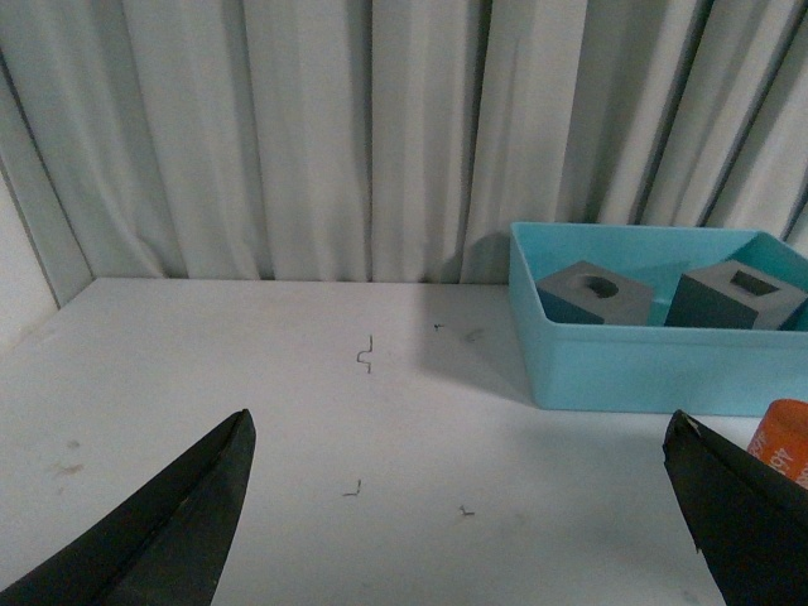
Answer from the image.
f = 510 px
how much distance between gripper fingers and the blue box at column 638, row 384 About 0.411m
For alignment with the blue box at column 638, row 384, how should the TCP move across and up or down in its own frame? 0.204m right and 0.216m down
